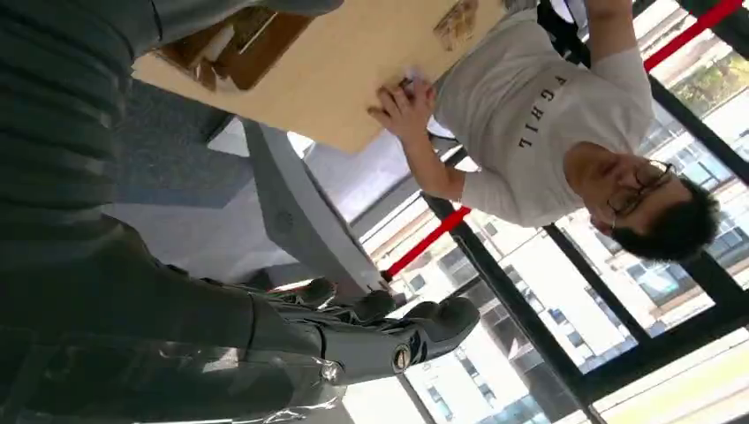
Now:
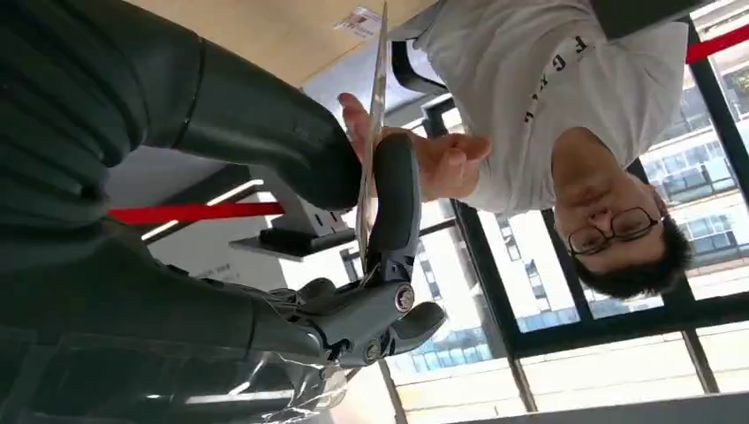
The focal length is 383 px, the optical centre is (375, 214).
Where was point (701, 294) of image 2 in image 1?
[745, 286]
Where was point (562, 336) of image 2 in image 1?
[629, 364]
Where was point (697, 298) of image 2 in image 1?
[744, 288]
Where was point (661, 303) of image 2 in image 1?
[712, 302]
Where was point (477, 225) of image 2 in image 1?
[501, 274]
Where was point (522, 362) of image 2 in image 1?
[597, 409]
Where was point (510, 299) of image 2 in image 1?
[560, 345]
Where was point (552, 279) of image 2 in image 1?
[594, 309]
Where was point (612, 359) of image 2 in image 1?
[689, 378]
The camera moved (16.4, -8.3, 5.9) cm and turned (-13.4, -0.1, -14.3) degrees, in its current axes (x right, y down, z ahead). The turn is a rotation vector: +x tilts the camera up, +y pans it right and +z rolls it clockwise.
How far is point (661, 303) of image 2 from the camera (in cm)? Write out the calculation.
Same point in image 1: (712, 302)
Lens distortion: small
With the camera's turn undone = (712, 302) rotated by (13.4, 0.1, 14.3) degrees = (677, 288)
Parallax in x = 677 - 661 = 16 px
Pixels from centre = 677 - 375 = 302 px
Depth = (focal length * move right - pixels from centre * move ahead) / parallax = (383 * 16.4 - 302 * 5.9) / 16 = (6281.2 - 1781.8) / 16 = 4499.4 / 16 = 281.2 cm
